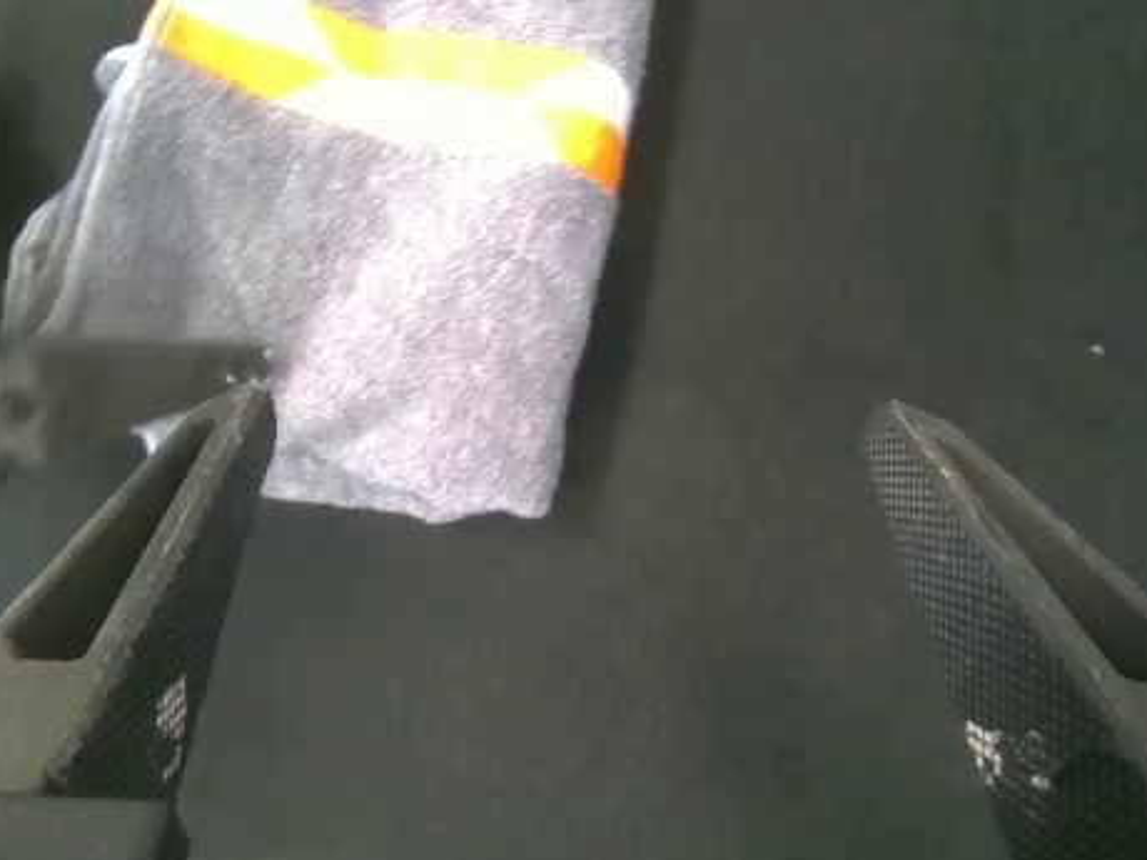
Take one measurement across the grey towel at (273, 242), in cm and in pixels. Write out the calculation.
True span ≈ 16.3 cm
Endpoints: (89, 143), (567, 401)
Apparent span = √((567 − 89)² + (401 − 143)²) = 543 px
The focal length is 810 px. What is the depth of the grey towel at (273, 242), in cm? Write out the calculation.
Distance from the camera = focal length × true span / apparent span = 810 × 16.3 / 543 = 24.3 cm
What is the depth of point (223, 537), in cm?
10.5
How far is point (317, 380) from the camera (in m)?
0.26
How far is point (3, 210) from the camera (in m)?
0.32
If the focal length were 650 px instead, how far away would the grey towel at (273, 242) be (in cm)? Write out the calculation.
Distance from the camera = focal length × true span / apparent span = 650 × 16.3 / 543 = 19.5 cm
